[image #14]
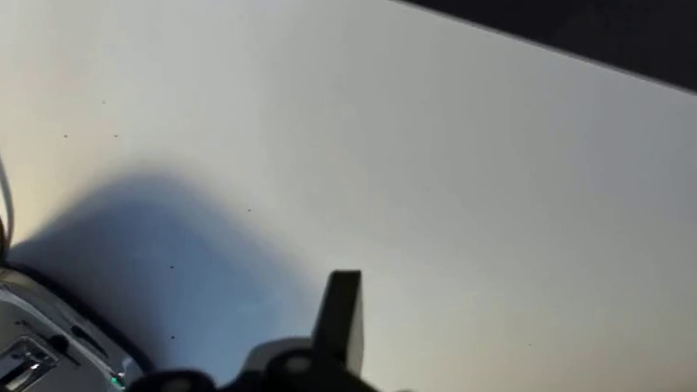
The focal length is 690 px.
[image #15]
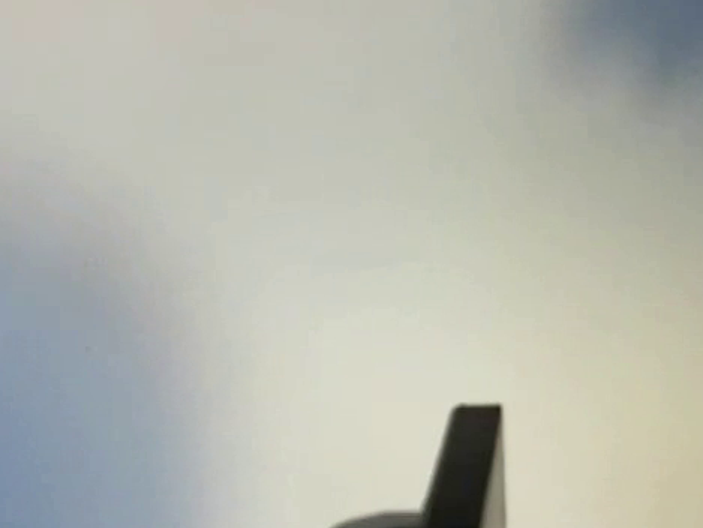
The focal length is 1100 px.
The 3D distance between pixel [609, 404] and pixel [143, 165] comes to 12.5 cm.
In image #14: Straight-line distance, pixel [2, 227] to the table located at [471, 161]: 38.0 cm.
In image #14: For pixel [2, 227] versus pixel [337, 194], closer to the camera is pixel [337, 194].
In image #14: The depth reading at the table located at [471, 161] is 46.5 cm.
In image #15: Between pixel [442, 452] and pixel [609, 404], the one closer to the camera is pixel [442, 452].
